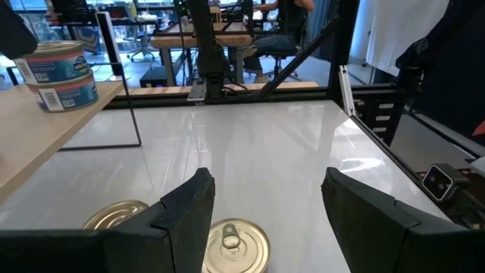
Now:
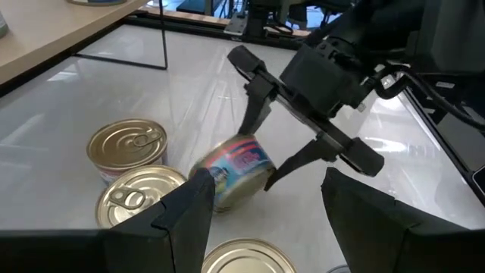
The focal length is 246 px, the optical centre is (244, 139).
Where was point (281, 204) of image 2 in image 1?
hidden
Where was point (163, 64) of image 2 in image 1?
[136, 142]
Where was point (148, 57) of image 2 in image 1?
[121, 137]
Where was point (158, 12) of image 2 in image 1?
[123, 93]
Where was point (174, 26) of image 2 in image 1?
[141, 103]
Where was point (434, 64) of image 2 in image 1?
moved
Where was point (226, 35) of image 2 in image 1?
[190, 102]
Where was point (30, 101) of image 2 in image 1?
[10, 206]
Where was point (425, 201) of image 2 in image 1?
hidden
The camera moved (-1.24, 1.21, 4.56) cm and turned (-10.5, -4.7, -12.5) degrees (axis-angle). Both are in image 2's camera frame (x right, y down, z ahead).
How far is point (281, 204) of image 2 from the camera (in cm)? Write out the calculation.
In image 1: hidden, so can't triangulate
Depth ≈ 29.5 cm
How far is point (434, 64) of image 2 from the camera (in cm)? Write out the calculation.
In image 1: it moved, so can't triangulate
Depth ≈ 14.7 cm
